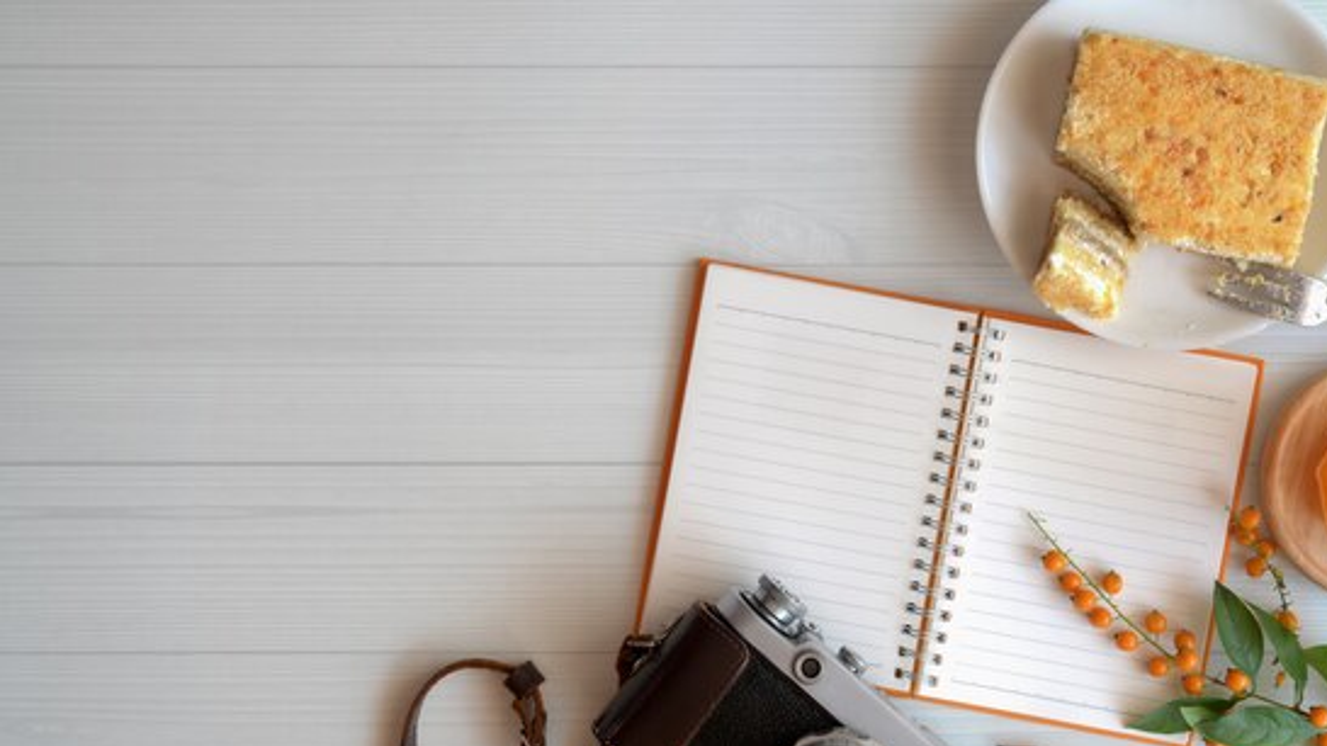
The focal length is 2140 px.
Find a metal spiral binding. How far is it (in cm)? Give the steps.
Pixel: (949, 496)
Endpoints: (905, 676), (983, 326)
Size in the image = sqrt((983 - 905)**2 + (676 - 326)**2) = 359 px
Actual size ~ 17.4 cm
Distance from the camera = focal length * actual size / size in the image = 2140 * 17.4 / 359 = 103.7 cm
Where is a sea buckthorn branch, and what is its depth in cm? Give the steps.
Pixel: (1090, 581)
Endpoints: (1026, 516), (1170, 659)
Size in the image = sqrt((1170 - 1026)**2 + (659 - 516)**2) = 203 px
Actual size ~ 9.8 cm
Distance from the camera = focal length * actual size / size in the image = 2140 * 9.8 / 203 = 103.3 cm
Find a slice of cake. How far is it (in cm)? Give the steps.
Pixel: (1196, 144)
Endpoints: (1073, 86), (1308, 198)
Size in the image = sqrt((1308 - 1073)**2 + (198 - 86)**2) = 260 px
Actual size ~ 12.1 cm
Distance from the camera = focal length * actual size / size in the image = 2140 * 12.1 / 260 = 99.6 cm
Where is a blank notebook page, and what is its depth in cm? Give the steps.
Pixel: (808, 455)
Endpoints: (822, 290), (827, 635)
Size in the image = sqrt((827 - 822)**2 + (635 - 290)**2) = 345 px
Actual size ~ 16.8 cm
Distance from the camera = focal length * actual size / size in the image = 2140 * 16.8 / 345 = 104.2 cm
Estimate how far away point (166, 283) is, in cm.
105.7
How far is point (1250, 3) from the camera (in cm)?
100.1
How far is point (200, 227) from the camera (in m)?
1.056
